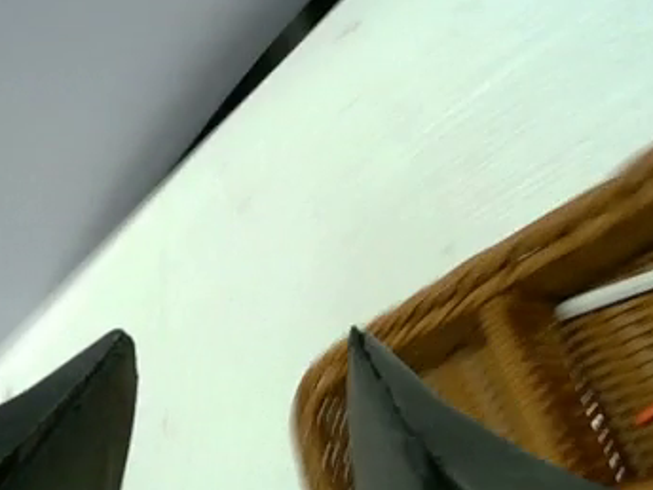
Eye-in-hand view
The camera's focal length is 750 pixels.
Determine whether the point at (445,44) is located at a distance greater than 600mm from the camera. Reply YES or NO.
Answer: NO
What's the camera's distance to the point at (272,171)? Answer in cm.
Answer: Its depth is about 49.1cm.
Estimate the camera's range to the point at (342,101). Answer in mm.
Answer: I'd say 456mm.
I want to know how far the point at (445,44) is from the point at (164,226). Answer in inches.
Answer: Close to 10.3in.
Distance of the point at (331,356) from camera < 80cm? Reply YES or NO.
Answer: YES
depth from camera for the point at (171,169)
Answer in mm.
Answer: The camera is 584mm from the point at (171,169).
